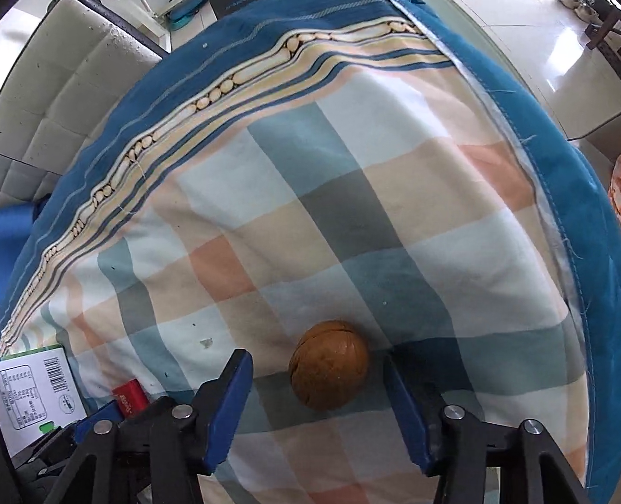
Q1. Do you think the walnut near column 330, row 365 or the surface at column 245, row 435 is closer to the camera?
A. the walnut near column 330, row 365
B. the surface at column 245, row 435
A1. A

Q2. Would you say the surface at column 124, row 351 lies more than 2.7 in from where the camera is?
A. Yes
B. No
A2. A

Q3. For this image, determine the depth of the surface at column 422, row 314.
A. 3.8 in
B. 1.5 in
C. 6.0 in
D. 2.4 in
A3. A

Q4. Please report the distance between the lens and the surface at column 398, row 329.
A. 4.1 in
B. 6.9 in
A4. A

Q5. Now find how far the walnut near column 330, row 365 is from the surface at column 398, row 329.
A. 2.7 in
B. 1.2 in
C. 1.8 in
A5. B

Q6. the depth at the surface at column 326, row 136?
A. 3.8 in
B. 1.9 in
C. 0.9 in
D. 7.8 in
A6. A

Q7. Is the gap between the camera and the surface at column 189, row 145 smaller than 7 in?
A. Yes
B. No
A7. A

Q8. Depth of the surface at column 419, row 90 from the viewer?
A. 3.5 in
B. 6.7 in
C. 1.8 in
A8. A

